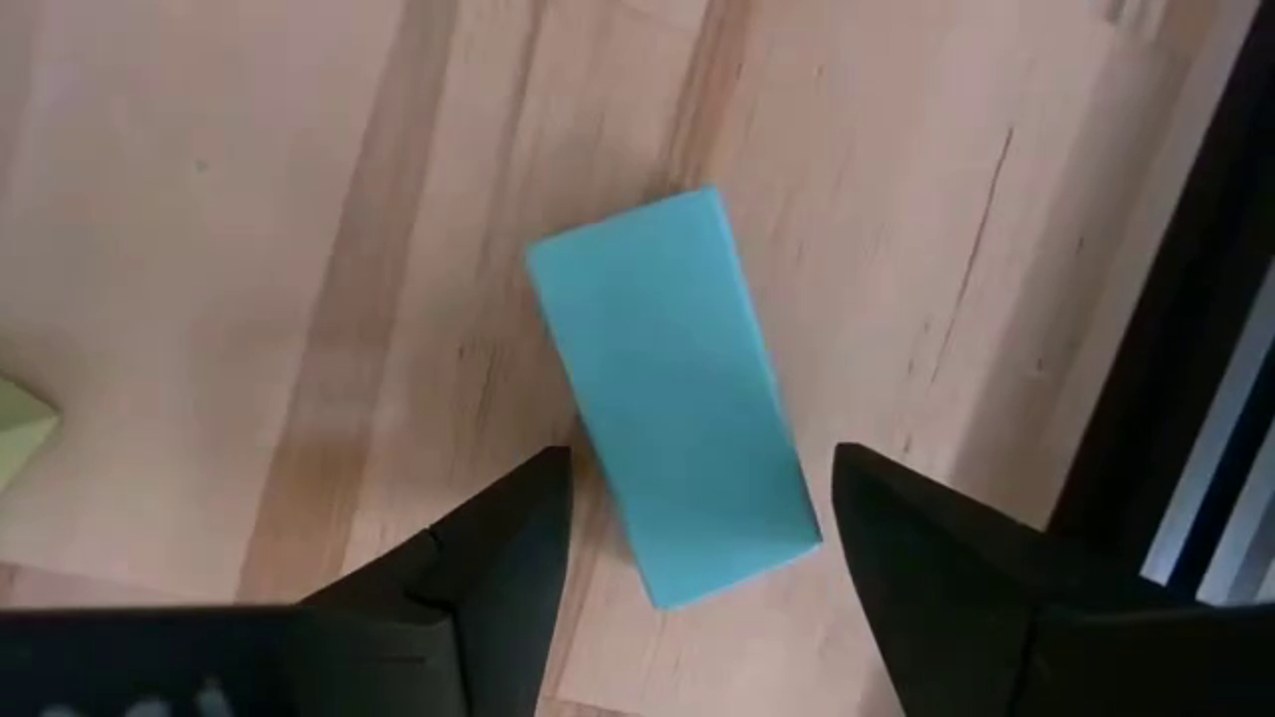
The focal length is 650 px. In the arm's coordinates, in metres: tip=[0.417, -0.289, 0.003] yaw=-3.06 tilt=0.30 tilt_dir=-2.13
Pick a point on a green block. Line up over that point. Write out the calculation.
Green block: pixel (28, 417)
Going straight down, the gripper lands at: (714, 468)
Gap right in the picture: about -0.100 m
Gap up in the picture: about 0.012 m
Picture right, in the arm's axes = (cos(yaw), sin(yaw)) = (cos(-3.06), sin(-3.06)) = (-0.997, -0.082)
Picture up, in the arm's axes = (-sin(yaw), cos(yaw)) = (0.082, -0.997)
Move = gap right * picture right + gap up * picture up = -0.100 * (-0.997, -0.082) + 0.012 * (0.082, -0.997) = (0.101, -0.004) m
Goal = tip + move = (0.417, -0.289) + (0.101, -0.004) = (0.518, -0.293) m
Distance to move = sqrt(0.101^2 + (-0.004)^2) = 0.101 m
Lined up to begin with (within 0.02 m)? 0.101 >= 0.02, so no
